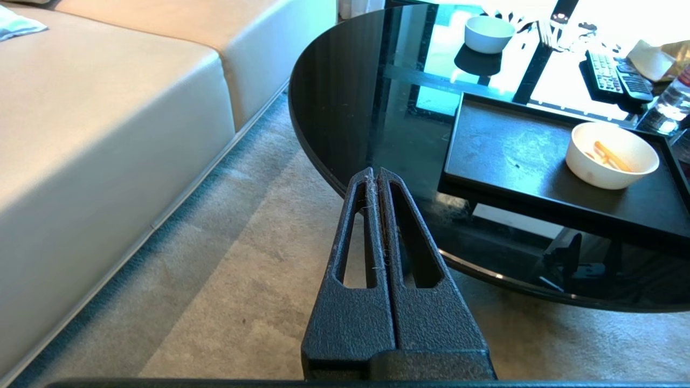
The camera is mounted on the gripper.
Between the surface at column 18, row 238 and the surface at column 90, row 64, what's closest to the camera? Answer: Looks like the surface at column 18, row 238.
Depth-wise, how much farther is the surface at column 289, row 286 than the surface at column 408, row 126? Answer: Roughly 9.9in farther from the camera.
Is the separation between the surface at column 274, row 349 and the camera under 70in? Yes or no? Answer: Yes
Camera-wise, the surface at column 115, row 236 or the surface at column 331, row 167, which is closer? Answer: Going with the surface at column 331, row 167.
